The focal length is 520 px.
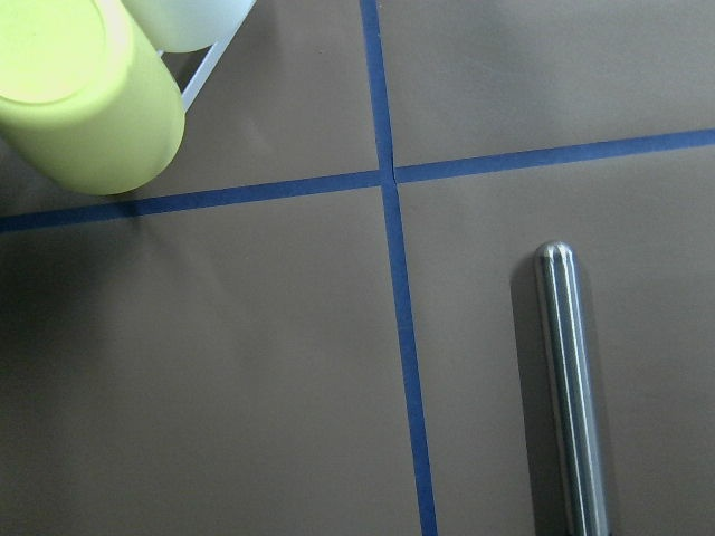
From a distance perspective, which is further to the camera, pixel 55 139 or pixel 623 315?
pixel 623 315

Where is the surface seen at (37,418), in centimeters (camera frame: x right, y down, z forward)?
(-20.3, 9.3, 32.7)

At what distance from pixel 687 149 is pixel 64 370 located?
0.406 metres

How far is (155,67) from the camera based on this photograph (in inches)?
7.87

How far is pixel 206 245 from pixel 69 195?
0.090 meters

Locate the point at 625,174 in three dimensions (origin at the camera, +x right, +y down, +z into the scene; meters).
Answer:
(0.161, -0.058, 0.312)

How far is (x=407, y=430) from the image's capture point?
0.322m

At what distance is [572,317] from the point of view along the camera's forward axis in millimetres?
301

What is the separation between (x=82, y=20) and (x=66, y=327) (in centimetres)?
21.9

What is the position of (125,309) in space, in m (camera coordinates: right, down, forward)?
(-0.144, 0.024, 0.323)

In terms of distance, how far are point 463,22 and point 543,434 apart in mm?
255

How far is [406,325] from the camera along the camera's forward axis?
32.0cm

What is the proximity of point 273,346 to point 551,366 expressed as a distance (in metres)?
0.168

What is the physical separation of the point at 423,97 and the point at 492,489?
0.244 metres

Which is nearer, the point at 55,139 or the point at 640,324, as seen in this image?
the point at 55,139

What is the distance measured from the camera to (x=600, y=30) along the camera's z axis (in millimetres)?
309

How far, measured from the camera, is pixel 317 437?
32.4cm

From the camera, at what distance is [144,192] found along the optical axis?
12.59 inches

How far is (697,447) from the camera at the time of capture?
318mm

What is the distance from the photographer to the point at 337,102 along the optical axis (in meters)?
0.315
